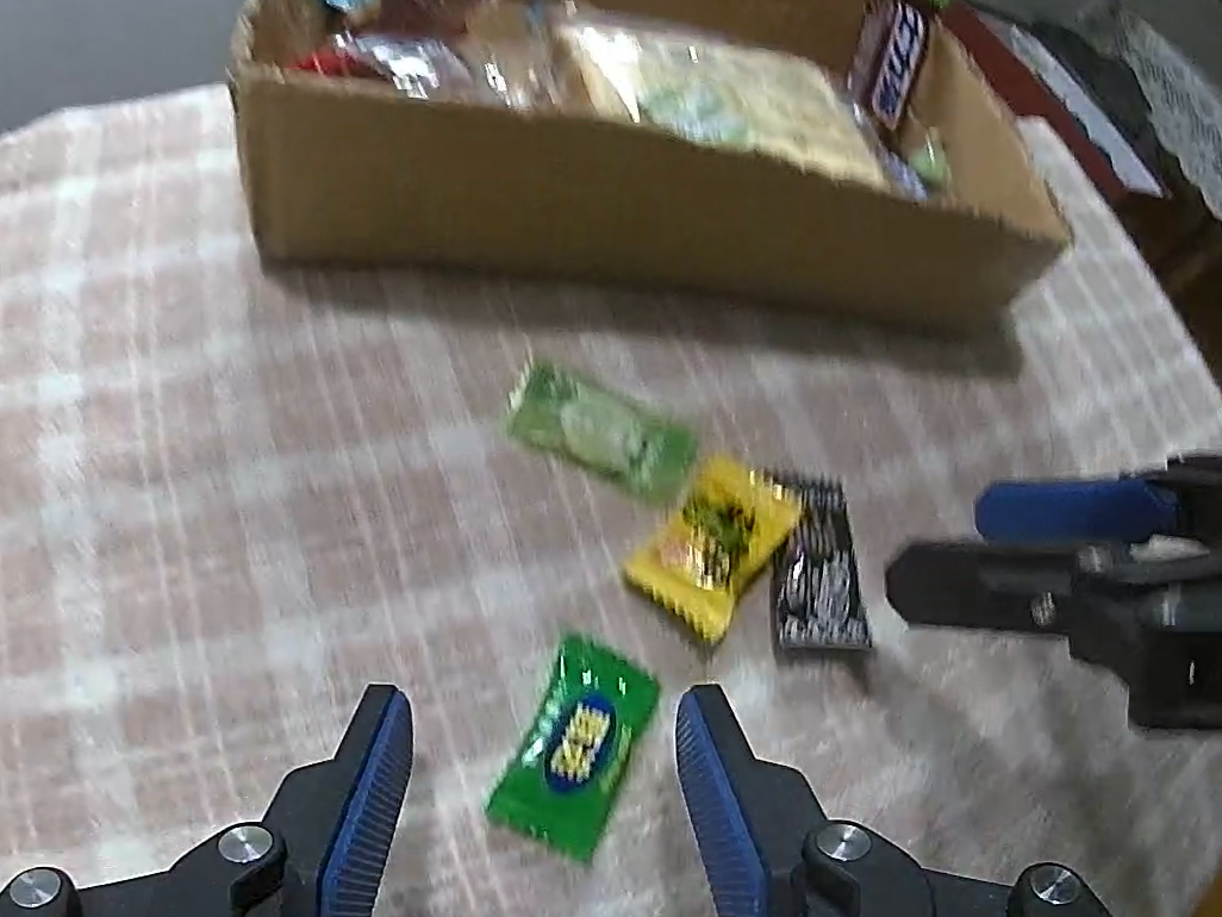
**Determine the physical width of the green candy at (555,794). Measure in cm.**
2.2 centimeters.

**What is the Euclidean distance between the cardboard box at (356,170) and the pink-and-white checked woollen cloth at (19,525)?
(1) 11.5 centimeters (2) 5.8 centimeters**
1

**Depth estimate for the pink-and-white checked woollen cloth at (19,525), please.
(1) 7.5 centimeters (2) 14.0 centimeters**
2

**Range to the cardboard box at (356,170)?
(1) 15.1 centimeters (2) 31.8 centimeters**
1

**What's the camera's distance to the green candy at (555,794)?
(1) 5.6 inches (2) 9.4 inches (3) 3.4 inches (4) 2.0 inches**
1

